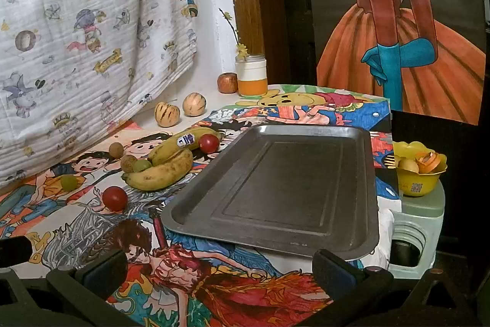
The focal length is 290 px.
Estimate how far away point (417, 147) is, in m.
0.715
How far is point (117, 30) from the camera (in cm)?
46.3
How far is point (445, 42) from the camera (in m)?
0.582
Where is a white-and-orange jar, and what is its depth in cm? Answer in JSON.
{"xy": [252, 77], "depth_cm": 69.0}
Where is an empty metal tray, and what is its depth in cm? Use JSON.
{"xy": [278, 187], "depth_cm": 32.7}
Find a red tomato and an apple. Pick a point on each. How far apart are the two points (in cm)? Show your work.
Red tomato: pixel (114, 197), depth ≈ 31.2 cm
Apple: pixel (227, 82), depth ≈ 76.0 cm
Gap in the image plane ≈ 32.6 cm
Depth gap = 76.0 - 31.2 = 44.8 cm
Straight-line distance = √(gap in the image plane² + depth gap²) = √(32.6² + 44.8²) = 55.4 cm
